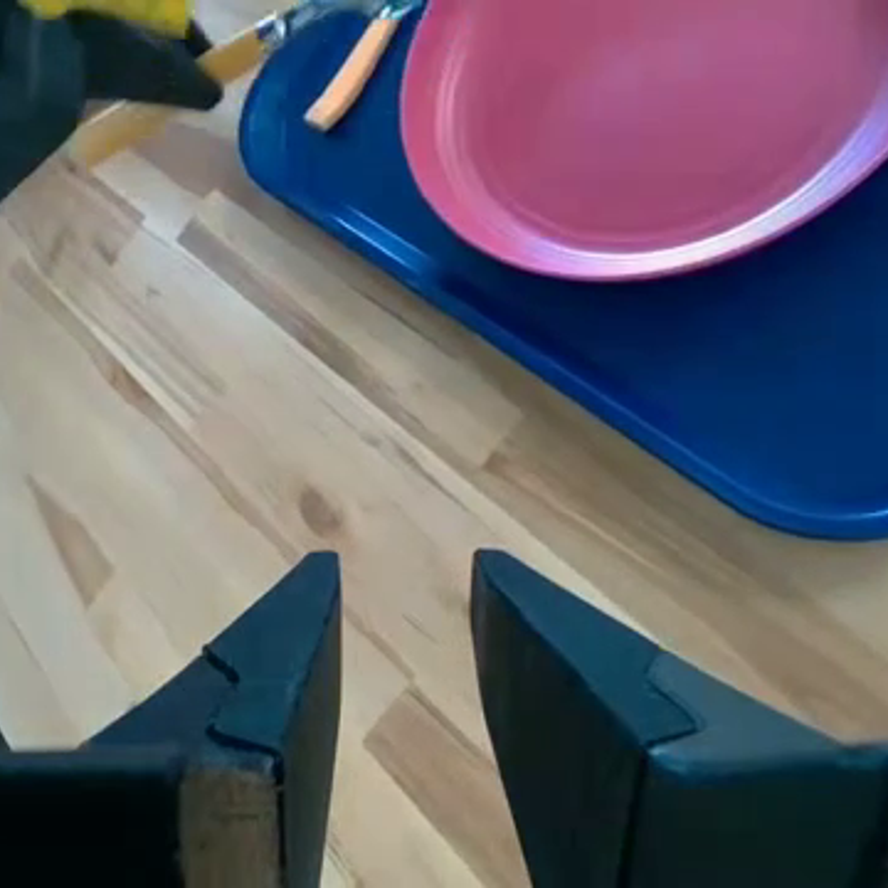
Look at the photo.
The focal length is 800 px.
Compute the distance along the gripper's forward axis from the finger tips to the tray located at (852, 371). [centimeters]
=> 22.5cm
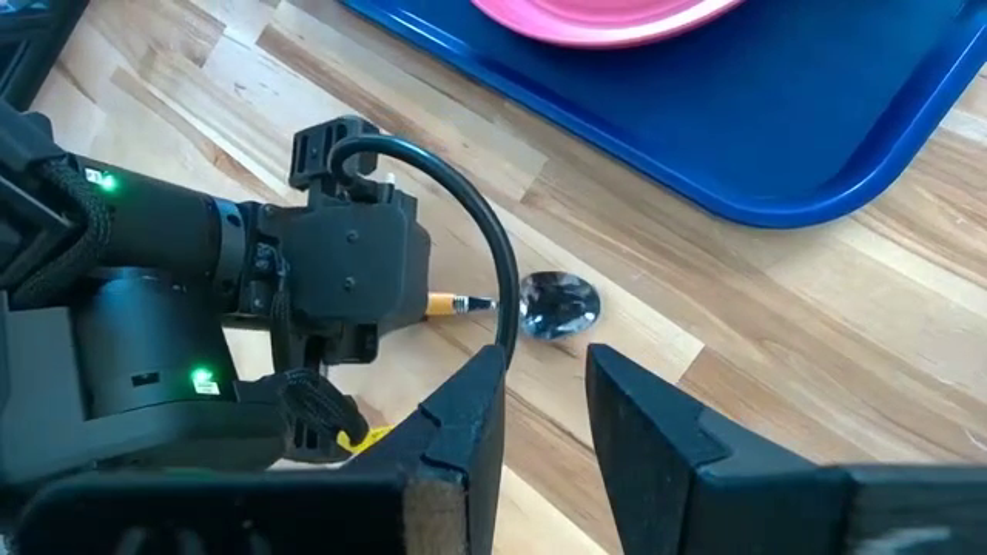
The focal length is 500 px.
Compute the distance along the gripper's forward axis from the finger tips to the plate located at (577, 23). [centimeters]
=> 25.4cm
